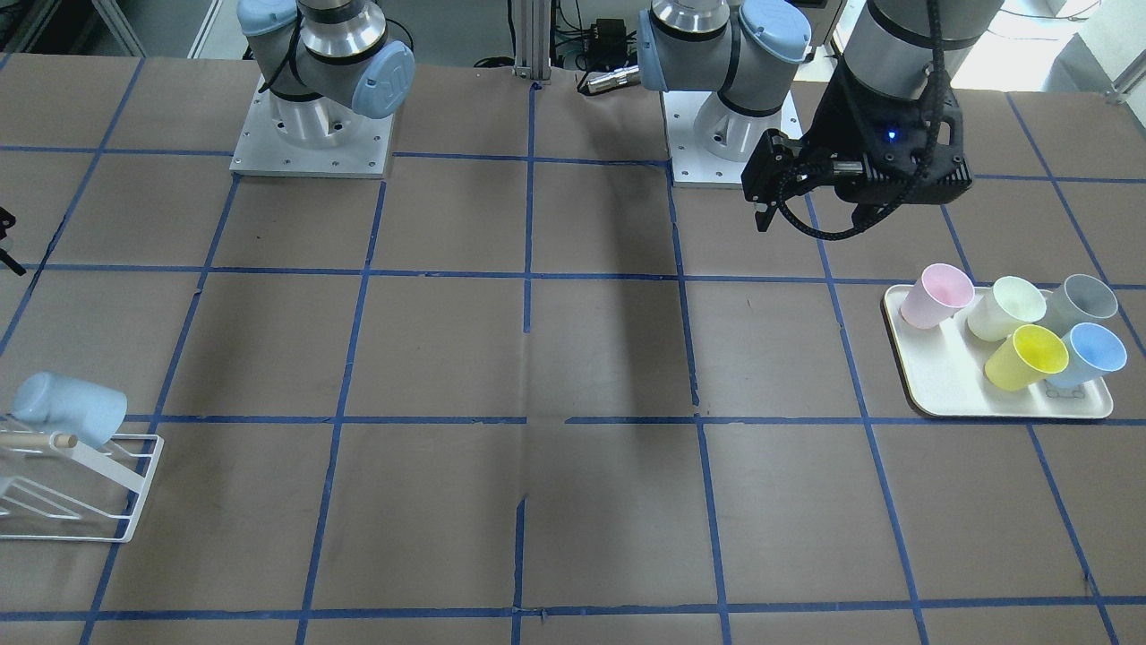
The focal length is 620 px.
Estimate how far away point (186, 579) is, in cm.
73.6
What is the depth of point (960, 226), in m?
1.06
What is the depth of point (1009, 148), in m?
1.16
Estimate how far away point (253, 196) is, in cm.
103.2
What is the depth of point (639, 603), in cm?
74.3
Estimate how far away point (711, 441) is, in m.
0.85
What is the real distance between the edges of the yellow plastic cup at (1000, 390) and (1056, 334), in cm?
10.5
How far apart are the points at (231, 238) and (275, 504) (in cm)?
44.7
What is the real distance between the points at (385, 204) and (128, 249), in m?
0.39
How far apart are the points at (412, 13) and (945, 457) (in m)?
2.29
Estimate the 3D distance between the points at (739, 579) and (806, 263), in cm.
50.7
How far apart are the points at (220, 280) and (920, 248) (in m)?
1.11
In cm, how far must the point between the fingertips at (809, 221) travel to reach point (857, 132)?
14.0
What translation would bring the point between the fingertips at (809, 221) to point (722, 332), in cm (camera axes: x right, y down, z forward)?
0.4, 10.6, 35.8
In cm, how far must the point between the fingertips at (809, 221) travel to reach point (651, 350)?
37.4
